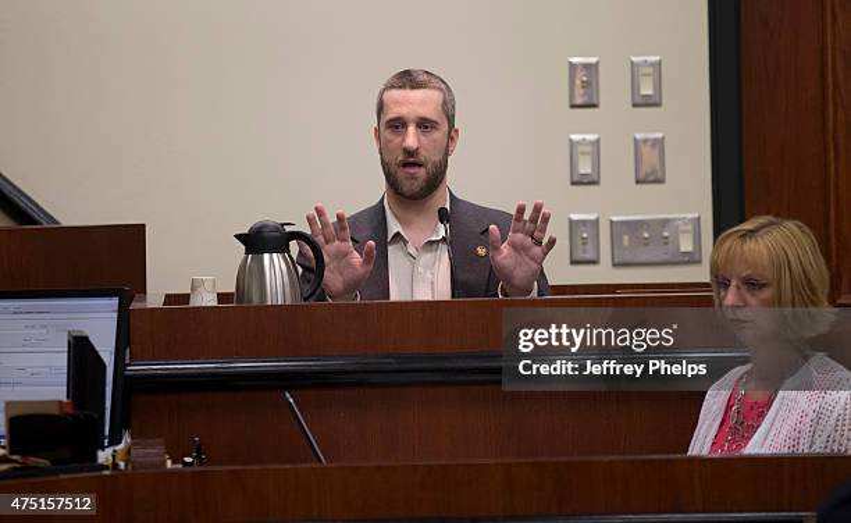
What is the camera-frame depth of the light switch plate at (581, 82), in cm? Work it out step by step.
Edge pixels: (583, 57), (583, 108)
Actual size across the view ≈ 14.2 cm
Size in pixels = 108 - 57 = 51 px
Focal length ≈ 2680 px
Depth = focal length × actual size / size in pixels = 2680 × 14.2 / 51 = 746.2 cm
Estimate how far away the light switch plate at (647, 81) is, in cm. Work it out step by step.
Edge pixels: (646, 56), (646, 107)
Actual size across the view ≈ 14.2 cm
Size in pixels = 107 - 56 = 51 px
Depth = focal length × actual size / size in pixels = 2680 × 14.2 / 51 = 746.2 cm
